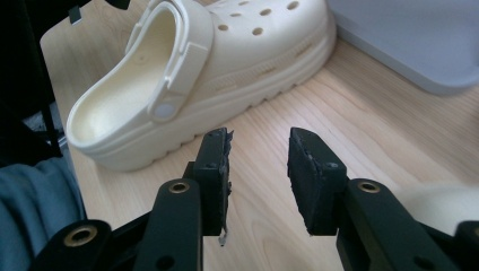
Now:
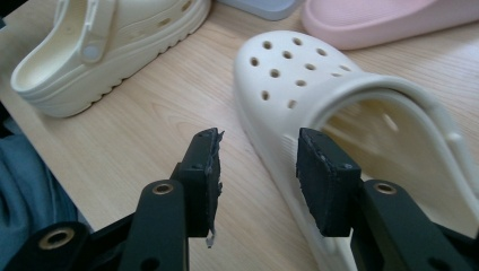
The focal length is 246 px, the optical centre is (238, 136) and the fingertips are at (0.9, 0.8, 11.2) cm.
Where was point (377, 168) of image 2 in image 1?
out of view
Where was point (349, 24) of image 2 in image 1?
out of view
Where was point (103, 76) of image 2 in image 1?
[173, 133]
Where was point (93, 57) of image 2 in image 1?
[165, 115]
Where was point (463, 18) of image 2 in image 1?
out of view
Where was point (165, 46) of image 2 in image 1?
[259, 99]
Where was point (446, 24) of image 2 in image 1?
out of view
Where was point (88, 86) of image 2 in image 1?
[153, 144]
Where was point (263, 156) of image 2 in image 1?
out of view
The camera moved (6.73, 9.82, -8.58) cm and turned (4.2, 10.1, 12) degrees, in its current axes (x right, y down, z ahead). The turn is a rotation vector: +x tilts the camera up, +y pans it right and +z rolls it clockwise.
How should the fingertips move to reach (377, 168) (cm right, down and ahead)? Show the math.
Match in image 1: out of view, so can't triangulate
Depth by eye ~ 18.3 cm
Right of the camera ~ 10.5 cm
Down from the camera ~ 2.5 cm
From the fingertips = (right, down, depth) - fingertips = (10.5, 2.5, 18.3) - (0.9, 0.8, 11.2) = (9.6, 1.7, 7.1) cm
If I closed now, would that point be between the fingertips? no
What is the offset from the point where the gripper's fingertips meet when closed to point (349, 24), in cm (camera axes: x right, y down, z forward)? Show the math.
Match in image 1: out of view, so can't triangulate
Depth by eye ~ 23.7 cm
Right of the camera ~ 10.8 cm
Down from the camera ~ -10.9 cm
From the fingertips = (right, down, depth) - fingertips = (10.8, -10.9, 23.7) - (0.9, 0.8, 11.2) = (9.9, -11.7, 12.5) cm
If I closed now, would that point be between the fingertips? no
